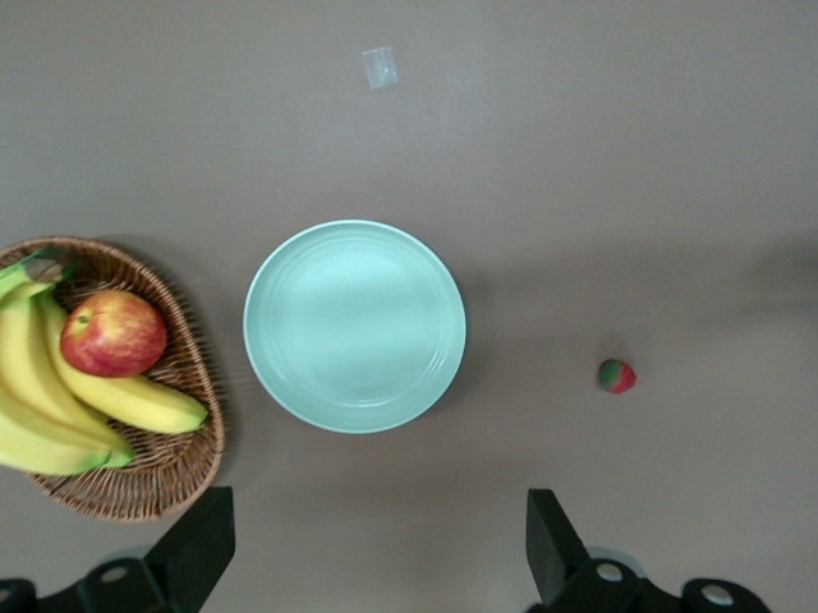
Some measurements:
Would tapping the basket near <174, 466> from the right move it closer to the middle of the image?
no

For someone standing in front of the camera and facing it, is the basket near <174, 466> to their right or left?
right

